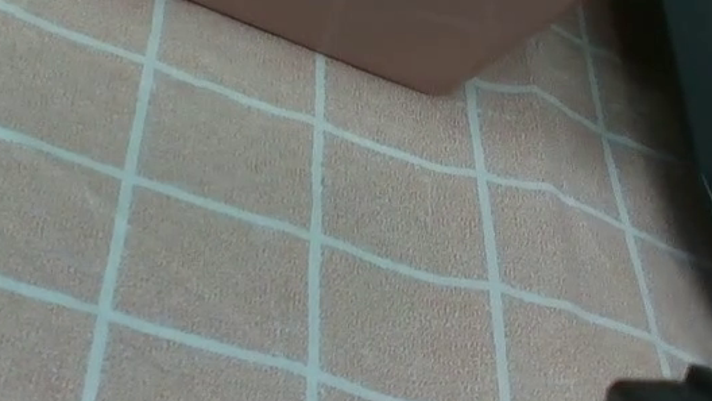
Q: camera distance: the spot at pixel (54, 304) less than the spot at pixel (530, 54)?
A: yes
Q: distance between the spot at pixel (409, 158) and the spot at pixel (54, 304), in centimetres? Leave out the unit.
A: 11.4
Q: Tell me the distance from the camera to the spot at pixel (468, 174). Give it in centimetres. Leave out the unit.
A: 32.8
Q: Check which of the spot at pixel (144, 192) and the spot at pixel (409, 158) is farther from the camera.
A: spot at pixel (409, 158)
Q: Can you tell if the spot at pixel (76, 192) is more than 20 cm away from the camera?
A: yes
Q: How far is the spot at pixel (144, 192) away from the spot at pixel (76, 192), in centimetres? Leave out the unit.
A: 1.7
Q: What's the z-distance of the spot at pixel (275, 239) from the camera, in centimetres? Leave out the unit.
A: 28.1
